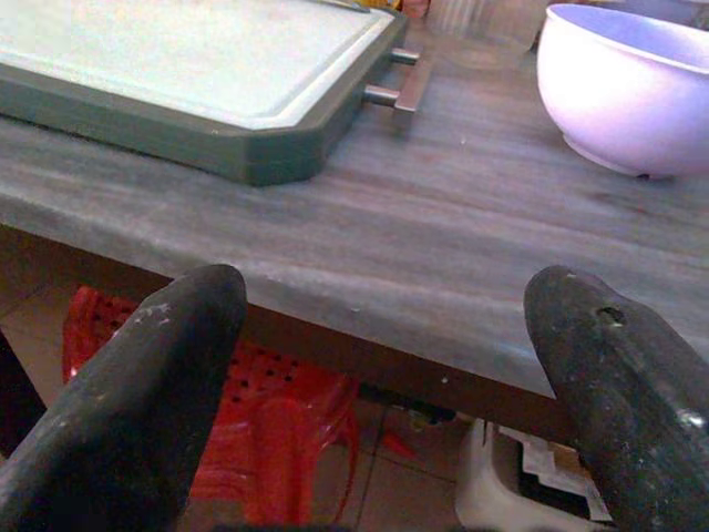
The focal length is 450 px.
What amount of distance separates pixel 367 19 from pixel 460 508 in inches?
30.90

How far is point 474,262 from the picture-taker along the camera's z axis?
6.50 inches

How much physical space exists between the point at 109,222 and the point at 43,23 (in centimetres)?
14.1

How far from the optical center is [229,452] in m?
0.398

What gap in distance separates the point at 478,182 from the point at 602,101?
0.075 m

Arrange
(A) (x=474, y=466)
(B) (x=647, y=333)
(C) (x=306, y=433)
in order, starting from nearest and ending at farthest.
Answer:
(B) (x=647, y=333) < (C) (x=306, y=433) < (A) (x=474, y=466)

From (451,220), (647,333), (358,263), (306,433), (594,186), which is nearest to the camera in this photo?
(647,333)

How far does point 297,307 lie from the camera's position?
0.481ft

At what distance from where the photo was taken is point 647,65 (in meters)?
0.194

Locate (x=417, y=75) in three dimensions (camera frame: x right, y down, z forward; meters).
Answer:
(0.036, -0.111, 0.264)

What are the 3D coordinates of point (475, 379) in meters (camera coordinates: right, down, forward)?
(0.038, 0.036, 0.144)

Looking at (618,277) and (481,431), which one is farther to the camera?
(481,431)

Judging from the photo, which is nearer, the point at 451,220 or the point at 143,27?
the point at 451,220

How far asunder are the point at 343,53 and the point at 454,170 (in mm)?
100

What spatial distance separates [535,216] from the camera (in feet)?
0.638

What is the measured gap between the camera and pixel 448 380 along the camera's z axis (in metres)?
0.147

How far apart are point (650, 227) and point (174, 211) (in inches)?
7.94

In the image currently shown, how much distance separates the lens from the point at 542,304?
0.310 feet

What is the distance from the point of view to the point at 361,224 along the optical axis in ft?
0.563

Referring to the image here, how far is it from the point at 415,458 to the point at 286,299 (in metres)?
0.799

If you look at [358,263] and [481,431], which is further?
[481,431]

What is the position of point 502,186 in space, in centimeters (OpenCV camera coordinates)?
(6.8, -3.6, 20.9)

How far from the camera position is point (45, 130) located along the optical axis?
0.183 m
